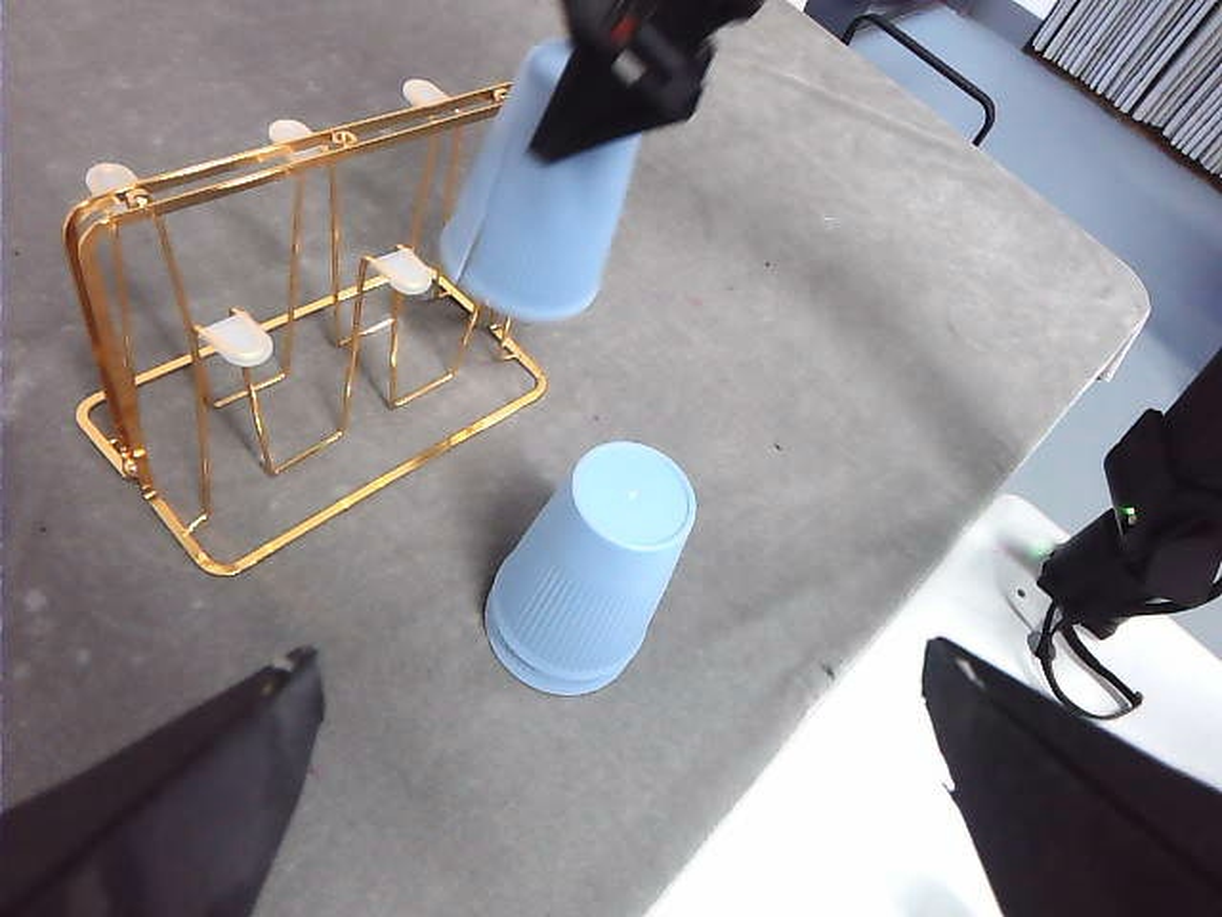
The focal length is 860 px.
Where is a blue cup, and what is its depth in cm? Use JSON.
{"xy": [575, 597], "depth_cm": 38.4}
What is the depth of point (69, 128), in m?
0.570
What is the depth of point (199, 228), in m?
0.555
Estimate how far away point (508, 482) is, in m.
0.514
